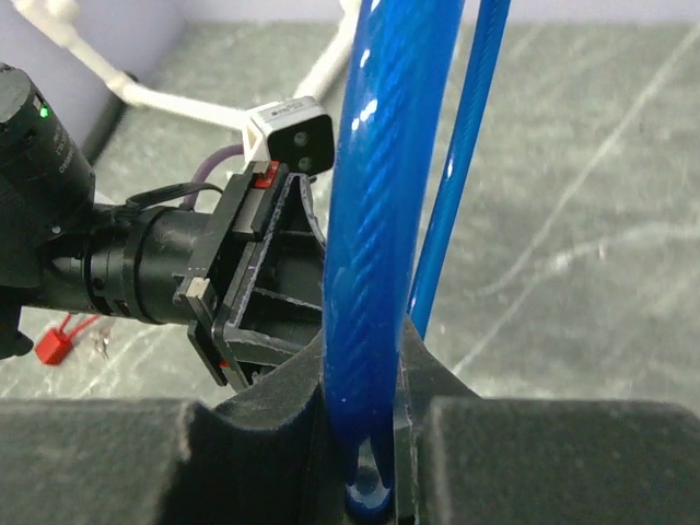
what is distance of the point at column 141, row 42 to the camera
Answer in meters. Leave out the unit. 0.826
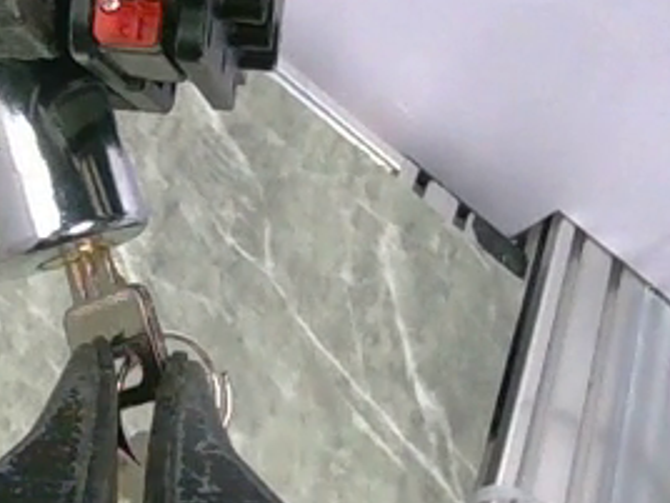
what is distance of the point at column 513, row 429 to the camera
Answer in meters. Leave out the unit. 0.528
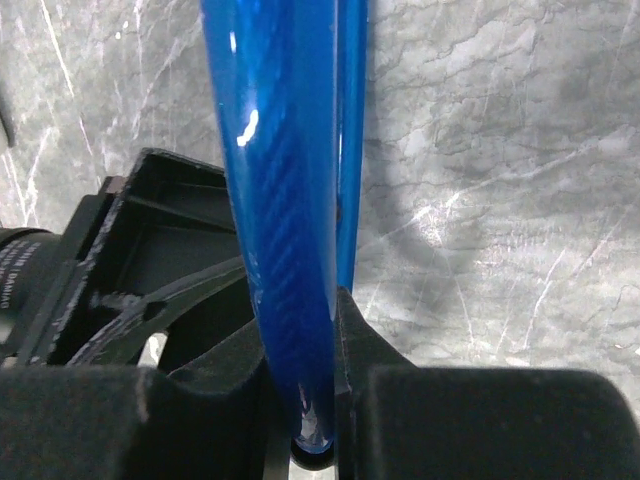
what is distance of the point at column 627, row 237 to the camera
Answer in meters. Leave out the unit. 0.152
